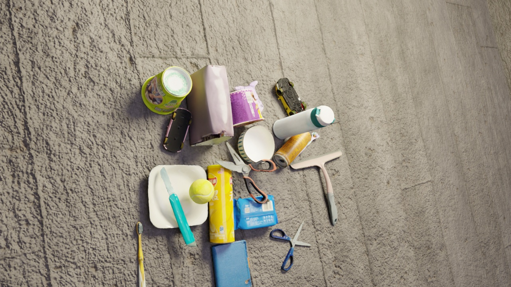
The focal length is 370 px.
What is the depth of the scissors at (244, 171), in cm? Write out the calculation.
Edge pixels: (226, 141), (267, 201)
True span across the line of sight ≈ 20.7 cm
Span in the image = √((267 − 226)² + (201 − 141)²) = 73 px
Depth = focal length × true span ÷ span in the image = 370 × 20.7 ÷ 73 = 104.9 cm
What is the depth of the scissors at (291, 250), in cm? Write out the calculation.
Edge pixels: (273, 229), (288, 270)
True span across the line of sight ≈ 13.9 cm
Span in the image = √((288 − 273)² + (270 − 229)²) = 44 px
Depth = focal length × true span ÷ span in the image = 370 × 13.9 ÷ 44 = 116.9 cm
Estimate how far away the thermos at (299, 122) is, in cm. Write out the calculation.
Edge pixels: (273, 132), (333, 112)
True span across the line of sight ≈ 19.5 cm
Span in the image = √((333 − 273)² + (132 − 112)²) = 63 px
Depth = focal length × true span ÷ span in the image = 370 × 19.5 ÷ 63 = 114.5 cm
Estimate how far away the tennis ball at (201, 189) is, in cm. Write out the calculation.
Edge pixels: (201, 178), (201, 204)
True span across the line of sight ≈ 6.7 cm
Span in the image = 204 − 178 = 26 px
Depth = focal length × true span ÷ span in the image = 370 × 6.7 ÷ 26 = 95.3 cm
